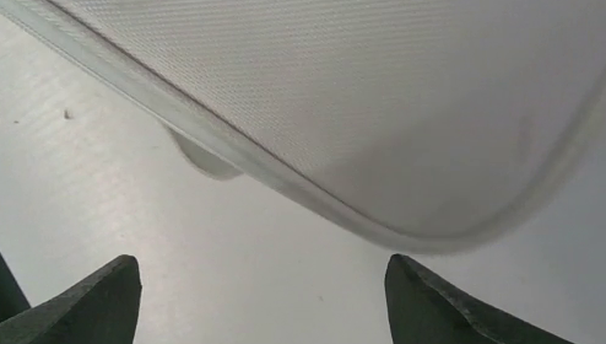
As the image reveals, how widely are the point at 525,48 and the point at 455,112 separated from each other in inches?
1.00

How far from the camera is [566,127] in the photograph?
0.155 meters

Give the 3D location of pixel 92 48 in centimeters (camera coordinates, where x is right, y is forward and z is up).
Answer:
(-6.4, 15.9, 3.7)

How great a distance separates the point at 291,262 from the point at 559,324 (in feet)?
0.430

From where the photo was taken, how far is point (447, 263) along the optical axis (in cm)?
25.4

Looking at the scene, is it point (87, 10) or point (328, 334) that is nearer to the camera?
point (87, 10)

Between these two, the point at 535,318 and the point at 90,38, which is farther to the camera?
the point at 535,318

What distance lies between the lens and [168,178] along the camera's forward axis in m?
0.255

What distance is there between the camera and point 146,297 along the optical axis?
260mm

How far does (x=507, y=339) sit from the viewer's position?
0.088 metres

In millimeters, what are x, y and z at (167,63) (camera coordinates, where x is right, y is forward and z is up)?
(-41, 157, 32)

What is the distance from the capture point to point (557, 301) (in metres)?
0.253

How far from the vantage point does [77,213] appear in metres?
0.259

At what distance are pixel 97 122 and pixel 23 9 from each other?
0.100 metres

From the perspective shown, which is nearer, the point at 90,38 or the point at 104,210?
the point at 90,38

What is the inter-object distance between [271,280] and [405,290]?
0.136 metres

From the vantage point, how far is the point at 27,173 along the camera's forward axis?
0.258 meters

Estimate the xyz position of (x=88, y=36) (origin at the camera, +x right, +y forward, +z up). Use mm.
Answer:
(-65, 158, 41)

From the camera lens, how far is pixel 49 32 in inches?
6.32

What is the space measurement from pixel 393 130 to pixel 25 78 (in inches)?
7.65

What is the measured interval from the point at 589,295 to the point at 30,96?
0.286 m
